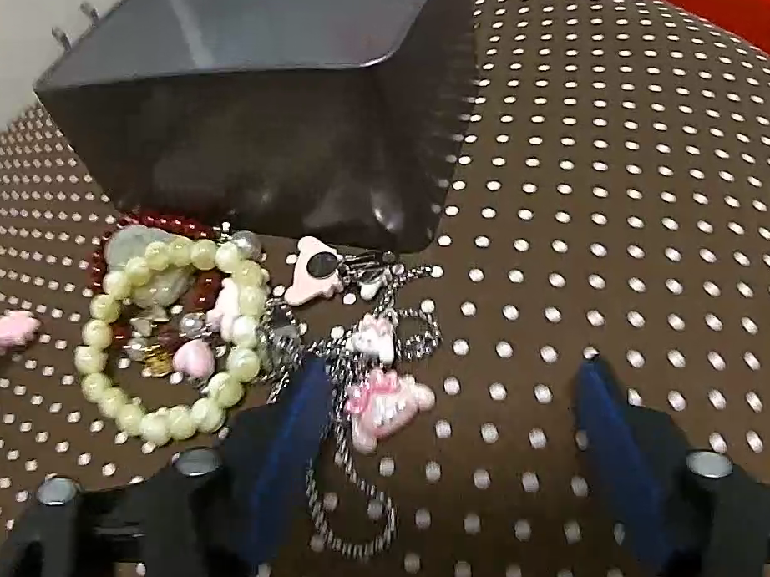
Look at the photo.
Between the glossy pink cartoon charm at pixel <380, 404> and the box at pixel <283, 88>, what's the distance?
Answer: 8.1 cm
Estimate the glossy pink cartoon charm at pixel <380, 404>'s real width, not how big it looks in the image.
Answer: 2.0 cm
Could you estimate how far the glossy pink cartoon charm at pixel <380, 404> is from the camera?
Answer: 12.3 cm
